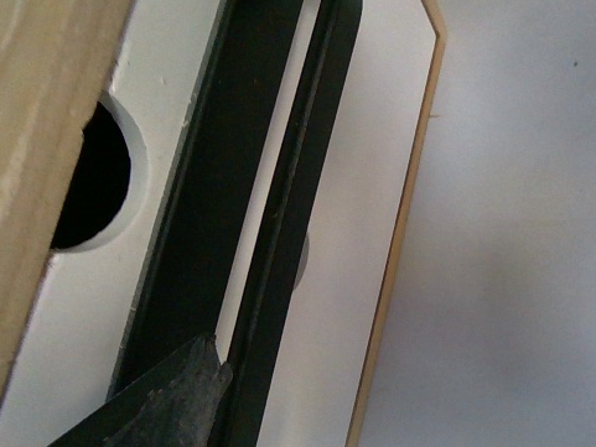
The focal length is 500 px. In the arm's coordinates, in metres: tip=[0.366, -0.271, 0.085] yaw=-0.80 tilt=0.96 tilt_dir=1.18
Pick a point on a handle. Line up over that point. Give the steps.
Handle: pixel (271, 206)
Going straight down, the gripper lands at: (552, 399)
Gap right in the picture: about -0.039 m
Gap up in the picture: about 0.039 m
Picture right, in the arm's axes = (cos(yaw), sin(yaw)) = (cos(-0.80), sin(-0.80)) = (0.697, -0.717)
Picture up, in the arm's axes = (-sin(yaw), cos(yaw)) = (0.717, 0.697)
Move = gap right * picture right + gap up * picture up = -0.039 * (0.697, -0.717) + 0.039 * (0.717, 0.697) = (0.001, 0.055) m
New position = tip + move = (0.366, -0.271) + (0.001, 0.055) = (0.367, -0.216) m
Distance to move = sqrt(0.001^2 + 0.055^2) = 0.055 m
Lined up before the move (within 0.02 m)? 0.055 >= 0.02, so no
